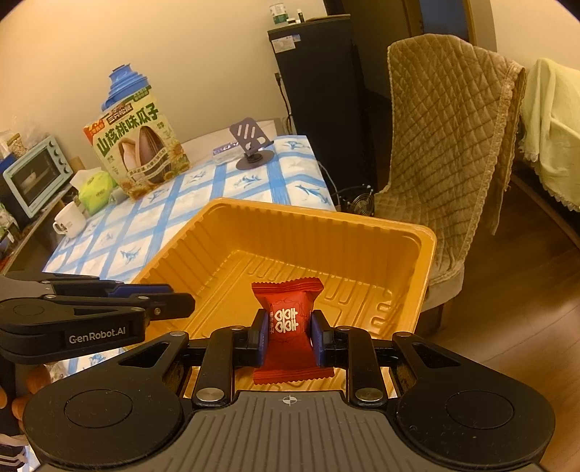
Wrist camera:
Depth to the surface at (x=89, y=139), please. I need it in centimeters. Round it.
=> 46 centimeters.
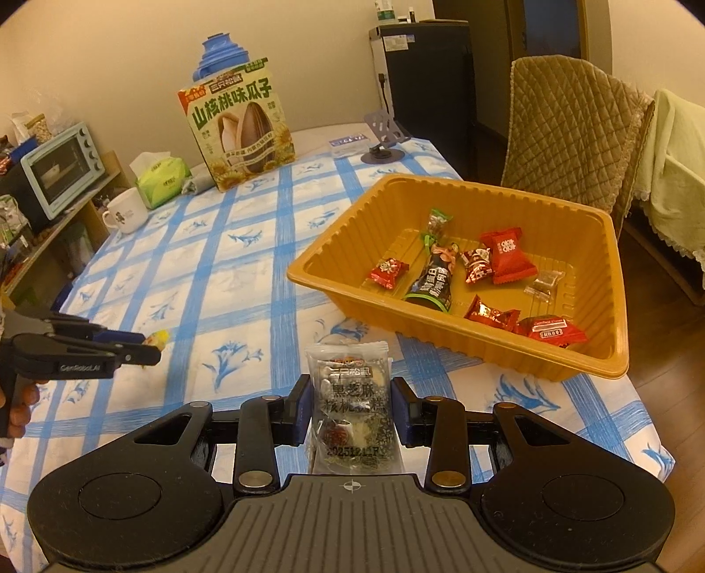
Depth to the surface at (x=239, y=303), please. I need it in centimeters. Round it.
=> 36 centimeters.
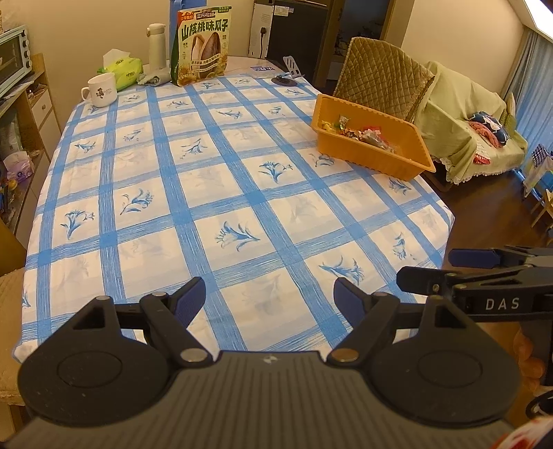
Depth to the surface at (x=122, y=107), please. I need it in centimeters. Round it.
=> 57 centimeters.
